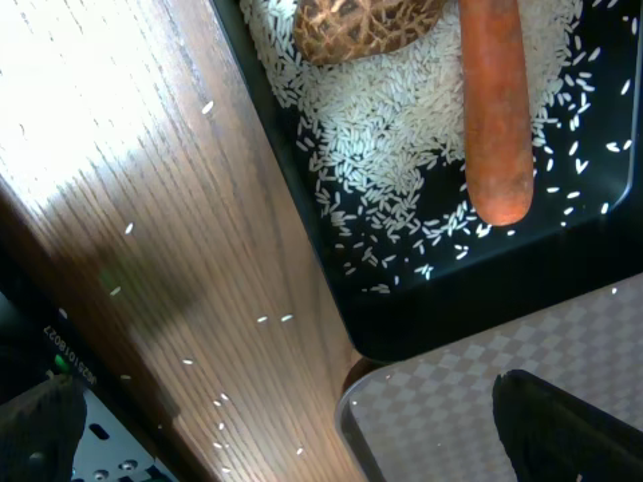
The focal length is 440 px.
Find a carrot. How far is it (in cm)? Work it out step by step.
Location: (498, 162)
Edges: (465, 113), (527, 110)
Apparent span = √((527 − 465)² + (113 − 110)²) = 62 px
True span ≈ 2.5 cm
Distance from the camera = focal length × true span ÷ apparent span = 440 × 2.5 ÷ 62 = 17.7 cm
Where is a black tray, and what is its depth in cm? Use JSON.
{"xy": [523, 272], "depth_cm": 24.4}
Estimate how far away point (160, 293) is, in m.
0.238
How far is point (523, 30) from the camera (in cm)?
18.7
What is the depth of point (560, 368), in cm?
31.0
